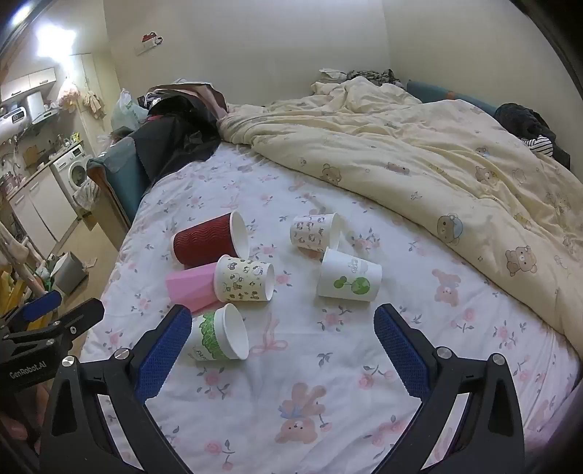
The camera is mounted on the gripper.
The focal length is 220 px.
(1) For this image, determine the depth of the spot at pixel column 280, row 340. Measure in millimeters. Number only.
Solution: 271
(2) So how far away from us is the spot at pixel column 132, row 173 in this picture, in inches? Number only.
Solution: 21.2
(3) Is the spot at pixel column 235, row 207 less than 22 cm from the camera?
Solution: No
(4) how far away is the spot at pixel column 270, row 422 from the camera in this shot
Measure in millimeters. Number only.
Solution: 191
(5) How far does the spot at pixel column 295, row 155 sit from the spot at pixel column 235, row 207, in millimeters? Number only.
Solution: 212
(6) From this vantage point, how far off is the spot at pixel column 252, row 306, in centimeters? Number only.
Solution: 31.5
